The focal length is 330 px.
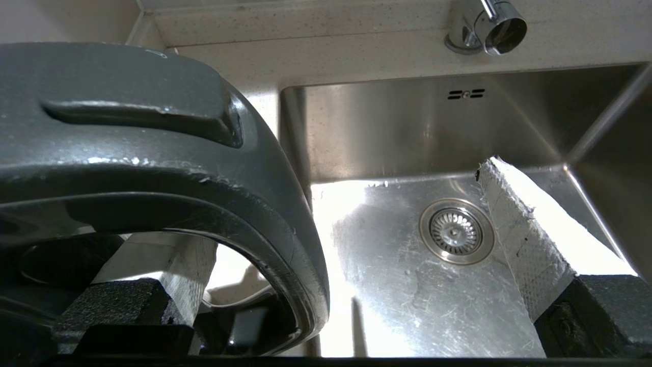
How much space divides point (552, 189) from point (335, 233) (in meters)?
0.390

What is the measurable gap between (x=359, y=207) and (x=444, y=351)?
9.34 inches

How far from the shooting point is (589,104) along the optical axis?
0.467m

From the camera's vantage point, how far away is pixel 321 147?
494mm

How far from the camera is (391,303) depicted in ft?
1.525

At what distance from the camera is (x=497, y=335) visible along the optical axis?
444mm

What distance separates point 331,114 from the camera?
44.4 centimetres

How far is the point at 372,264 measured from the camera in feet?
1.624

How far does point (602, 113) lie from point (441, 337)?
404 mm

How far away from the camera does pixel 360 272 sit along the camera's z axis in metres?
0.489

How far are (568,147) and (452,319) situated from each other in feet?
1.158

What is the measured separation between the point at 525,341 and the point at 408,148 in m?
0.313

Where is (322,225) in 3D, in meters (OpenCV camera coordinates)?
(-0.007, 0.060, 0.530)

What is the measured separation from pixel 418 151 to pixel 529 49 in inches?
7.70

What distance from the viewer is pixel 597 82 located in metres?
0.436

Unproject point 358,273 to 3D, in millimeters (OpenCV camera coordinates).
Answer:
(47, 127, 488)

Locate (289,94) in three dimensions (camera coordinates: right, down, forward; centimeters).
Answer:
(-4.6, -11.5, 40.9)

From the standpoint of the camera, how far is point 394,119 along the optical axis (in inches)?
18.15
